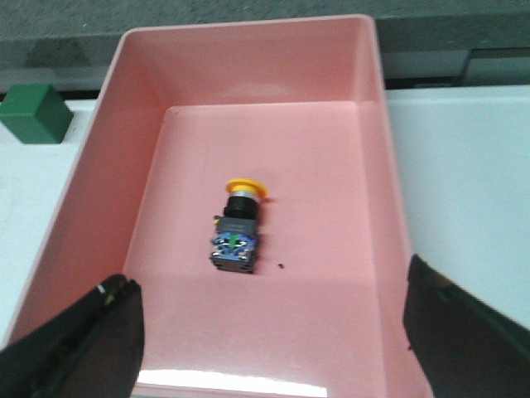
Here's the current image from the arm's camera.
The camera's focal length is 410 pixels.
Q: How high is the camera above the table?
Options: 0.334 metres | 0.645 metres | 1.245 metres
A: 0.334 metres
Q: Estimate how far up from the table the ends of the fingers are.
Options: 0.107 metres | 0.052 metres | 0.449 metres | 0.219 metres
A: 0.219 metres
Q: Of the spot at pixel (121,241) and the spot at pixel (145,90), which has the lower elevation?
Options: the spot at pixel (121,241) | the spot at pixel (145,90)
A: the spot at pixel (121,241)
